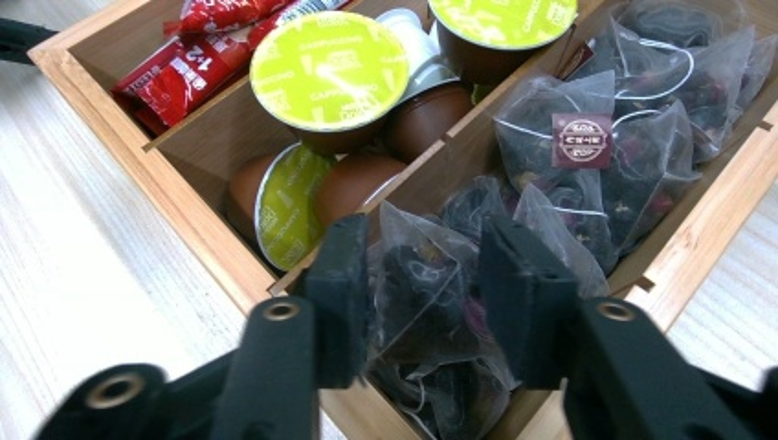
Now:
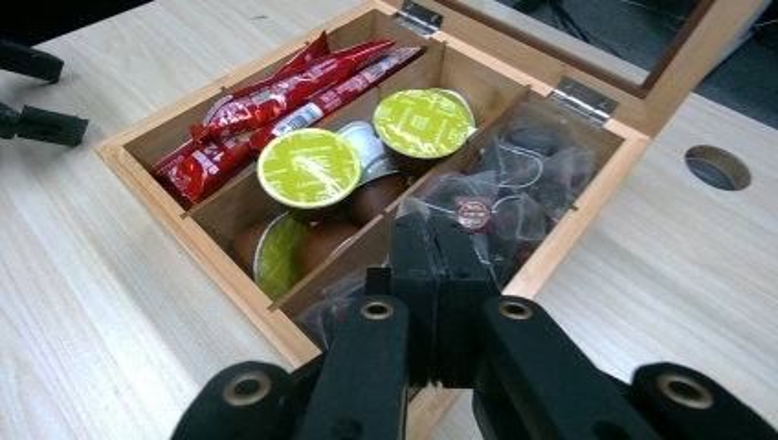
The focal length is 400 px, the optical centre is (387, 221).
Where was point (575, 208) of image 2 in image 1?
[766, 125]
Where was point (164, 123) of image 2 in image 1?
[126, 17]
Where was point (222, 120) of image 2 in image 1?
[204, 6]
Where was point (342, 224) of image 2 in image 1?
[381, 158]
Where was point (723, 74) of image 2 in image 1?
out of view
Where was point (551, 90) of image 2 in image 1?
out of view
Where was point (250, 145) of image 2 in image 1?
[248, 47]
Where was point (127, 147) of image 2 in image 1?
[75, 52]
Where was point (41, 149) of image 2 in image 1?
[10, 72]
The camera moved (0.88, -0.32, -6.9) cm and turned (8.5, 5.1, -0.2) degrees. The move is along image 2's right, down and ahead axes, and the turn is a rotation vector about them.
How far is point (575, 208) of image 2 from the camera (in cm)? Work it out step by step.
Match in image 1: (766, 125)
Lens distortion: small
Corrected for the turn = (766, 125) rotated by (-8.5, -5.1, 0.2) degrees = (696, 192)
Shift in x = 696 - 575 = 121 px
Pixels from centre = 696 - 387 = 309 px
Depth = (focal length * move right - pixels from centre * move ahead) / shift = (400 * 0.88 - 309 * (-6.9)) / 121 = (352 - (-2132.1)) / 121 = 2484.1 / 121 = 20.5 cm
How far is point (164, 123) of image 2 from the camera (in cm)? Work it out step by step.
Match in image 1: (126, 17)
Lens distortion: small
Corrected for the turn = (126, 17) rotated by (-8.5, -5.1, 0.2) degrees = (92, 76)
Shift in x = 92 - 164 = -72 px
Pixels from centre = 92 - 387 = -295 px
Depth = (focal length * move right - pixels from centre * move ahead) / shift = (400 * 0.88 - (-295) * (-6.9)) / (-72) = (352 - 2035.5) / (-72) = -1683.5 / (-72) = 23.4 cm
